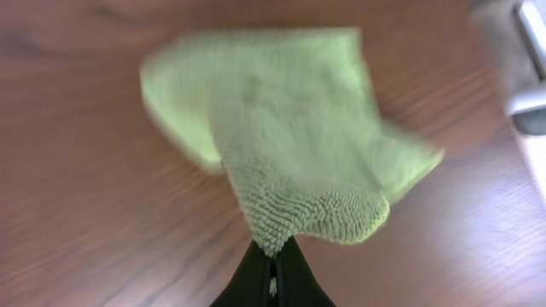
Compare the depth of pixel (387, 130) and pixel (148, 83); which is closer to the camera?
Pixel (148, 83).

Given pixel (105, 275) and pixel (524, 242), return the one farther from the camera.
Pixel (524, 242).

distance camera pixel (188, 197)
10.2in.

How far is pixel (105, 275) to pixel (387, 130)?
12.1in.

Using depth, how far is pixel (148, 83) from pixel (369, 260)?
11.1in.

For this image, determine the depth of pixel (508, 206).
12.6in.

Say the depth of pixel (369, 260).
11.3in.

